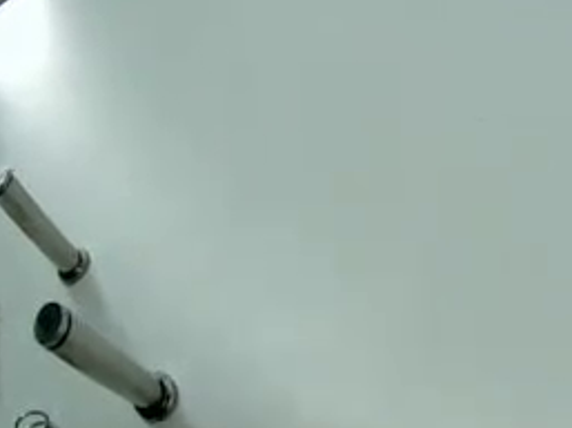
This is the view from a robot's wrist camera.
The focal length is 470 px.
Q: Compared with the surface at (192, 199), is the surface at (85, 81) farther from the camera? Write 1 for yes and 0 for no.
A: 1
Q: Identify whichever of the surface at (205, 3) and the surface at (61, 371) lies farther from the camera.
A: surface at (205, 3)
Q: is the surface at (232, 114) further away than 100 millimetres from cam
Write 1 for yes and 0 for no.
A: 1
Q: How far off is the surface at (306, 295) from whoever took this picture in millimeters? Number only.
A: 158
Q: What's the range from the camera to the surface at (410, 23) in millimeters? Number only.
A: 254
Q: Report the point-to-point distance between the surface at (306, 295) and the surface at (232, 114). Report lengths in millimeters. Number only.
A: 110
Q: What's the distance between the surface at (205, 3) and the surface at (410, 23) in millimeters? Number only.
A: 163
